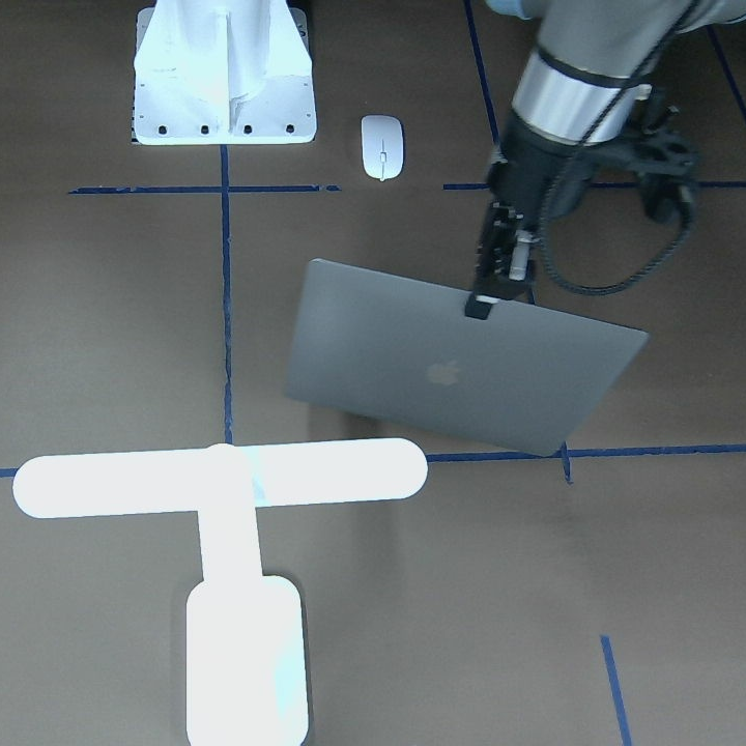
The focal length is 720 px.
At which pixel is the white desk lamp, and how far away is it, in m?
(246, 677), 0.425 m
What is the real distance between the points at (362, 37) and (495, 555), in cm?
81.2
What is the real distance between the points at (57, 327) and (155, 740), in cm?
48.7
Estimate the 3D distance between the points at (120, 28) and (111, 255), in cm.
42.2
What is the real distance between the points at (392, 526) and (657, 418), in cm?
36.6
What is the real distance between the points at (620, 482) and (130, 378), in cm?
60.0
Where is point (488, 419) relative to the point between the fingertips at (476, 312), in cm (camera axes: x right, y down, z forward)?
4.2, 10.1, 10.4
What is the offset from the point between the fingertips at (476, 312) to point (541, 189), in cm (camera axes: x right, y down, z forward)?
0.9, -7.5, -13.4
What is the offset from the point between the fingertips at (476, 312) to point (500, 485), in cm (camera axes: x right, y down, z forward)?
8.5, 18.5, 20.2
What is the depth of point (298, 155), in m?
1.028
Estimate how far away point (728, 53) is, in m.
1.149
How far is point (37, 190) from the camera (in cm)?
98.3
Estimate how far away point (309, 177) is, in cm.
101.5
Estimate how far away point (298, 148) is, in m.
1.030
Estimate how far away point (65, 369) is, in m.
0.877
